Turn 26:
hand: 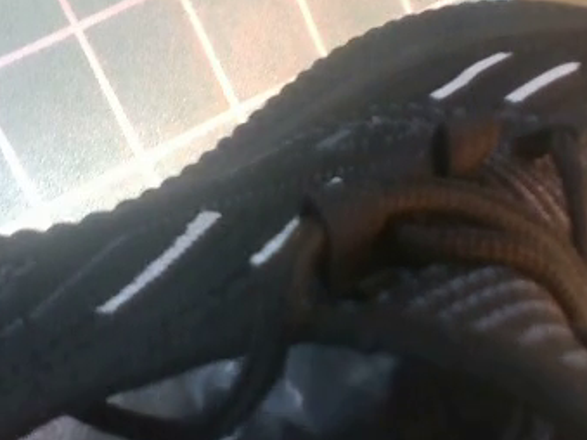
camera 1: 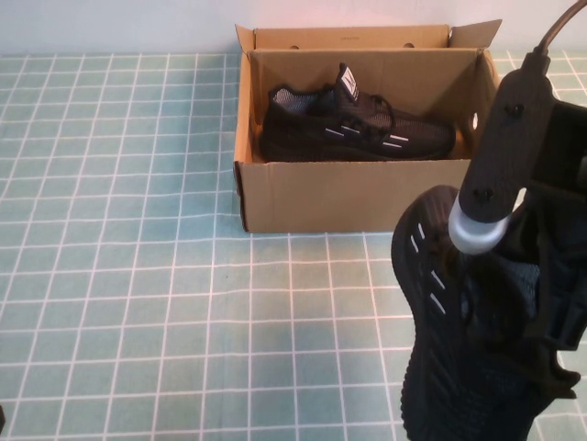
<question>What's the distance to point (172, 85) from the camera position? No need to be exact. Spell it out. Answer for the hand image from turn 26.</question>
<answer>Thirty-seven centimetres.</answer>
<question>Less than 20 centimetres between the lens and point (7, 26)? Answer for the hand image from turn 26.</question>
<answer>No.</answer>
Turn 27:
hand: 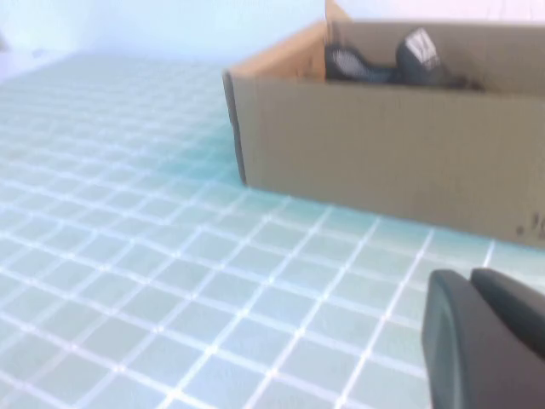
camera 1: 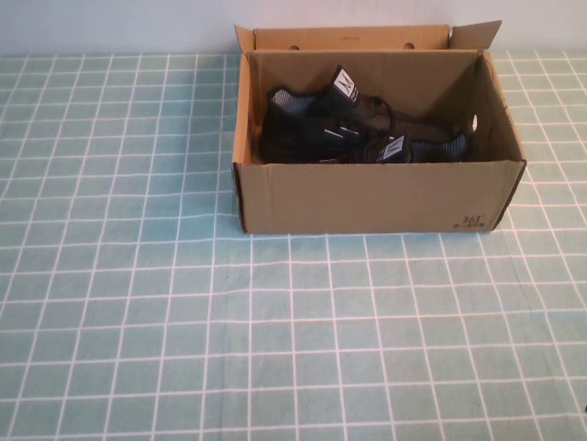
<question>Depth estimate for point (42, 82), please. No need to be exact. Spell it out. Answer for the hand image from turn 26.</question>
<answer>Thirty-five centimetres.</answer>
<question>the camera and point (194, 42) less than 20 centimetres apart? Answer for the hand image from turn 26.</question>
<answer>No.</answer>
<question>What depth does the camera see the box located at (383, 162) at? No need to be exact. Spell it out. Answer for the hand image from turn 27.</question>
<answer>Forty-four centimetres.</answer>
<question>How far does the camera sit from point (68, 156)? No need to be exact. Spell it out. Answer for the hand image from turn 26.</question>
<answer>Thirty-five centimetres.</answer>
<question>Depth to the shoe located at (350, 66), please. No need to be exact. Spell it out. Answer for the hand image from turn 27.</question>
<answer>Fifty-eight centimetres.</answer>
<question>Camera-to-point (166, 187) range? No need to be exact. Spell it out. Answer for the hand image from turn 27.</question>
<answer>Fifty-five centimetres.</answer>
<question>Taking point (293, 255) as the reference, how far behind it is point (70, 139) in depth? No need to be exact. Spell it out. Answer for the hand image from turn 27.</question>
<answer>Twenty-eight centimetres.</answer>
